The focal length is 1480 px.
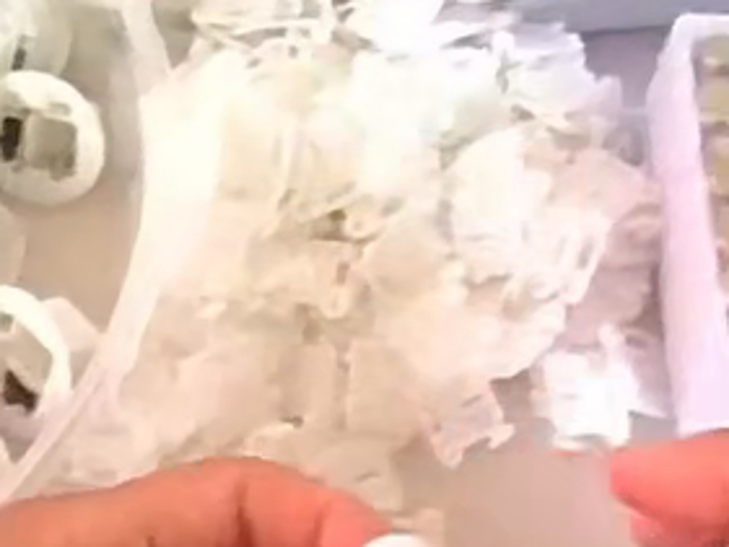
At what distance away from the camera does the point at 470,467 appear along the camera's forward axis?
1.075 ft

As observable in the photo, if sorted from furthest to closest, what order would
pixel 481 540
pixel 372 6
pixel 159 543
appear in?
pixel 372 6
pixel 481 540
pixel 159 543

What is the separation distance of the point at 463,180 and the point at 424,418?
57mm

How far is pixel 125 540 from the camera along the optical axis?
25.9 centimetres

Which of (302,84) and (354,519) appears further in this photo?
(302,84)

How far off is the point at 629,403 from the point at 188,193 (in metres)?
0.108

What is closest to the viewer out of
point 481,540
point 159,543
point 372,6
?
point 159,543

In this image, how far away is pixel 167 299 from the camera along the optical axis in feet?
1.054

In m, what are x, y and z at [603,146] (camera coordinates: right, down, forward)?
(0.058, -0.031, 0.359)

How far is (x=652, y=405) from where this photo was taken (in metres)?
0.332

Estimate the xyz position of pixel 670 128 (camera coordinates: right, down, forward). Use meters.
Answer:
(0.070, -0.033, 0.339)

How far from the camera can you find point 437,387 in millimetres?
327

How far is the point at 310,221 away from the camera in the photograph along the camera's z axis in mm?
334

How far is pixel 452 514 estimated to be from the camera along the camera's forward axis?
1.072 ft

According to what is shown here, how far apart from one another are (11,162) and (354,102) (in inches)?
3.32

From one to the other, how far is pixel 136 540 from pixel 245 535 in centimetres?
2.0

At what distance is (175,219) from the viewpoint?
0.320 meters

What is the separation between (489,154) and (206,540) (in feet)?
0.402

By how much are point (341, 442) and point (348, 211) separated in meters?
0.052

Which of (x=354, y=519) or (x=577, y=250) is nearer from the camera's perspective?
(x=354, y=519)

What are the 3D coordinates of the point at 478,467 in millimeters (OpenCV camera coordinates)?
(25, 43, 328)

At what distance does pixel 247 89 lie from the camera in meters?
0.331

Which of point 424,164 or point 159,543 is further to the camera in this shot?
point 424,164
